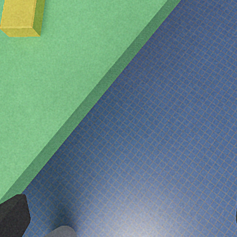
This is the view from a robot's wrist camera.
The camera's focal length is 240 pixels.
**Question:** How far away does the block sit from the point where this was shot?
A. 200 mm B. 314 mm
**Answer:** A

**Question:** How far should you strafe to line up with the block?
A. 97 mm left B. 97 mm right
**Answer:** A

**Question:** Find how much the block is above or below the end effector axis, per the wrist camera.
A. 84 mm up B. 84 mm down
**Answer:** A

